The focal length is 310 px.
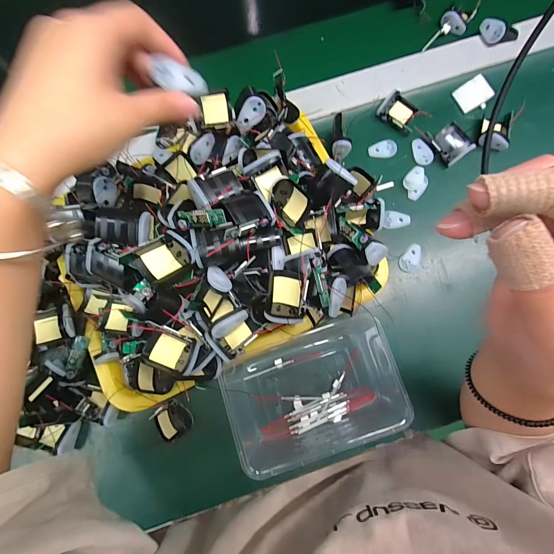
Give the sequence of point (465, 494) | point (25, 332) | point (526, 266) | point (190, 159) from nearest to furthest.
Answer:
point (526, 266) → point (25, 332) → point (465, 494) → point (190, 159)

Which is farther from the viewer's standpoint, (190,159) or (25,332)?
(190,159)

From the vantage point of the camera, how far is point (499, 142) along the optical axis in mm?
389

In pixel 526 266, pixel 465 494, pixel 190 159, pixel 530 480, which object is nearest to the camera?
pixel 526 266

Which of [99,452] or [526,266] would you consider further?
[99,452]

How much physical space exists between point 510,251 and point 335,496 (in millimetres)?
285

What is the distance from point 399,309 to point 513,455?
0.17 m

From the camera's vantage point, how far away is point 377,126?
40.7cm

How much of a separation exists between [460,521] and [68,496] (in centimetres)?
28.3

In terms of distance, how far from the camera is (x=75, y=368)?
324 millimetres

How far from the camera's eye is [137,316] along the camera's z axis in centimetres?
27.0

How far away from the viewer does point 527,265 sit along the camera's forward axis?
110mm

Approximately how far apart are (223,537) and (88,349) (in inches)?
8.60

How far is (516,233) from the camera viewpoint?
0.342ft

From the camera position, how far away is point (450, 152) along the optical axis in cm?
38.1

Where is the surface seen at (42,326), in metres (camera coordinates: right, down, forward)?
(-0.246, 0.052, 0.327)

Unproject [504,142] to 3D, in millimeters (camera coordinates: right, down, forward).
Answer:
(283, -167, 386)

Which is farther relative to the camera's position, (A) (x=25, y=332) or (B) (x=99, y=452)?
(B) (x=99, y=452)

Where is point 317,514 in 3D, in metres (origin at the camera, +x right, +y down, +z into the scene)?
(0.036, 0.211, 0.276)

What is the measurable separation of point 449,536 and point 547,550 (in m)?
0.06

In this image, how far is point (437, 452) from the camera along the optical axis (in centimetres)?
30.8

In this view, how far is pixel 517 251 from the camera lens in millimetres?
107

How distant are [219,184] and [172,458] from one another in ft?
0.98
